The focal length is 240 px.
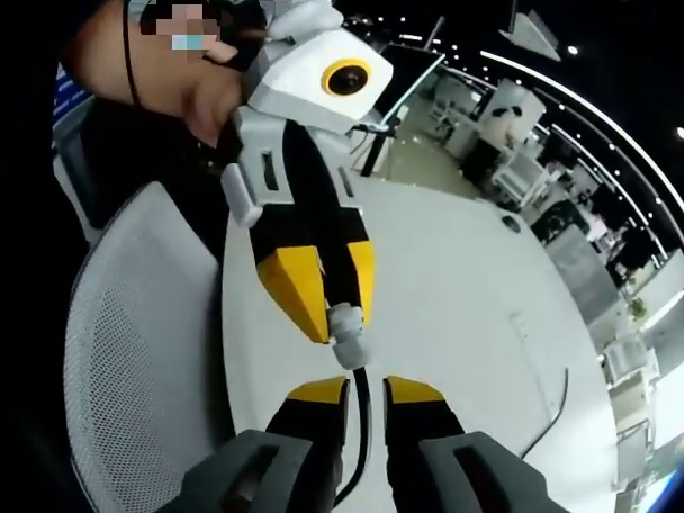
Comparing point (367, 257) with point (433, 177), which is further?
point (433, 177)

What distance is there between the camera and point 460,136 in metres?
3.10

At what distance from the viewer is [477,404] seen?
285 mm

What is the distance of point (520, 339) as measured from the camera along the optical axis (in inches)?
15.85

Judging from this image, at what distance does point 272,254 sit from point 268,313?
0.23 meters

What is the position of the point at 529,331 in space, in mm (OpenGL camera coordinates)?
(454, -181, -427)

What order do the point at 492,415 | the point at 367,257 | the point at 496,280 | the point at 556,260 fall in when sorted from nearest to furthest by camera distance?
the point at 367,257 < the point at 492,415 < the point at 496,280 < the point at 556,260

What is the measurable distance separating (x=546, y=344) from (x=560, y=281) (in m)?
0.47

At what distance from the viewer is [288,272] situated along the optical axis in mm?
98

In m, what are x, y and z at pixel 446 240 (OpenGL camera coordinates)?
(0.249, 0.040, -0.534)

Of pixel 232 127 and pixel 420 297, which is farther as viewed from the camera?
pixel 420 297

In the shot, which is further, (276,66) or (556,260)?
(556,260)

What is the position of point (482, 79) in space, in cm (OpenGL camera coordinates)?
(311.4, 413.5, -361.1)

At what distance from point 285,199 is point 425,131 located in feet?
15.18

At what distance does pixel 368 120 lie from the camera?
486 mm

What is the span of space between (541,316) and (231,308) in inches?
29.19

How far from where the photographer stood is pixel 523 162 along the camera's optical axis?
6.430ft

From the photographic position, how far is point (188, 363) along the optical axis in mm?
216

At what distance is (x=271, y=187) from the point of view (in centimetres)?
10.7

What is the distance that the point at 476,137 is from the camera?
9.393 ft

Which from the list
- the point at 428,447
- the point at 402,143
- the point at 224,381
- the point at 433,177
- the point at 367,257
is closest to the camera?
the point at 428,447

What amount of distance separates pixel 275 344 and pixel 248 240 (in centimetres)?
17.7

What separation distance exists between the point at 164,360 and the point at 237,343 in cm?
9.9
